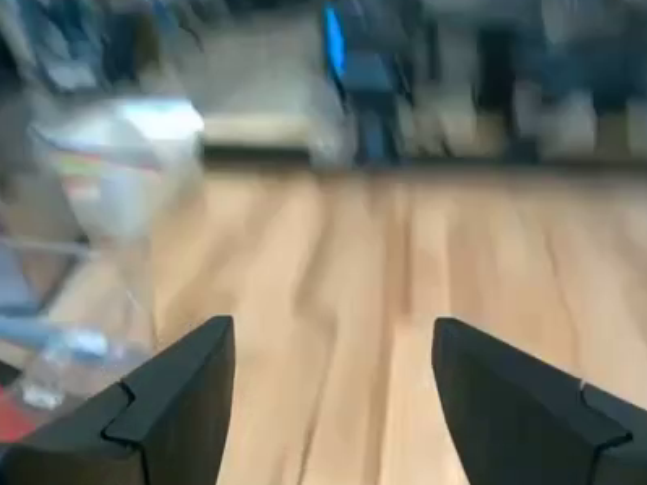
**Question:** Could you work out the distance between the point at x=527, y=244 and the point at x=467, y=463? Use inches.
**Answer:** 18.4

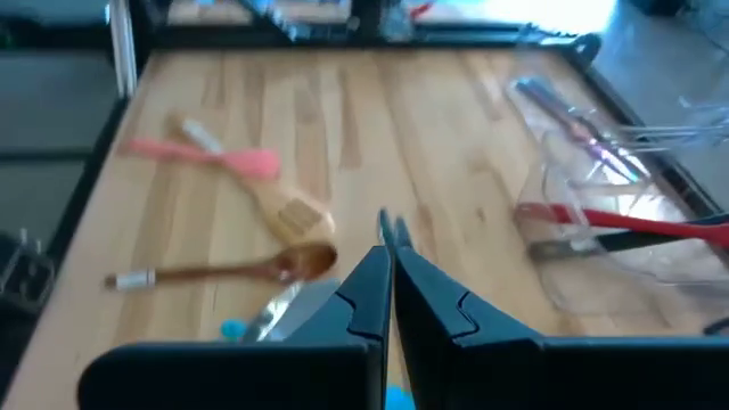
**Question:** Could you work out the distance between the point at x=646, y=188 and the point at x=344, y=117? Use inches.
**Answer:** 16.3

